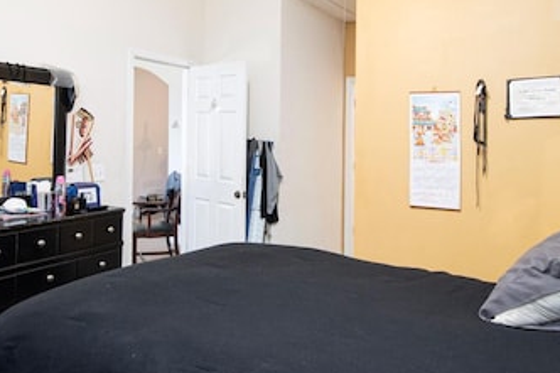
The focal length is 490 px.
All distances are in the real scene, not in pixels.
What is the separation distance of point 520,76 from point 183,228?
2961 millimetres

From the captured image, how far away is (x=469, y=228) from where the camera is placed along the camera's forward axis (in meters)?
2.92

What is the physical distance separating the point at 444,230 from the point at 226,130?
1.94m

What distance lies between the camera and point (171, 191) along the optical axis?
5341 mm

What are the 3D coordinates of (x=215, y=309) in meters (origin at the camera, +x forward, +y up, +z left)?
(1.53, -0.37, 0.20)

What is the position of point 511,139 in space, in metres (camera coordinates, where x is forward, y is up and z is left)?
(2.78, 0.27, -1.26)

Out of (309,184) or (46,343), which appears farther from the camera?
(309,184)

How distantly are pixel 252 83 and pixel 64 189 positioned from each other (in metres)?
1.81

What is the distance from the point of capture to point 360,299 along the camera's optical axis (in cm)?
168

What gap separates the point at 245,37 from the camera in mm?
4194

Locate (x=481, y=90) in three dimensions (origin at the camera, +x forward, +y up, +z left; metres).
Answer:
(2.81, 0.55, -1.12)

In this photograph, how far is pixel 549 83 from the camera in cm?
266

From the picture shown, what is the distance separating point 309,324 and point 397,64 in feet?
6.81

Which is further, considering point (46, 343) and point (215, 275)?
point (215, 275)

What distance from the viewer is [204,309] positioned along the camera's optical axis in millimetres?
1524

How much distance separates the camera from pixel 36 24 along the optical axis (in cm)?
306

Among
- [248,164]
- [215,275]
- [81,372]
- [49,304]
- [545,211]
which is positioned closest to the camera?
[81,372]

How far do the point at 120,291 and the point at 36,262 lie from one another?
1349mm

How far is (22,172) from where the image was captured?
3077mm

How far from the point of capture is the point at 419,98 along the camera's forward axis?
9.82 feet

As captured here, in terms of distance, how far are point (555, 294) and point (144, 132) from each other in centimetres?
532

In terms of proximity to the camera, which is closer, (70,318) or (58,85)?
(70,318)

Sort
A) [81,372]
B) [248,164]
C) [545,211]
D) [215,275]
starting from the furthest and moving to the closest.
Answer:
1. [248,164]
2. [545,211]
3. [215,275]
4. [81,372]
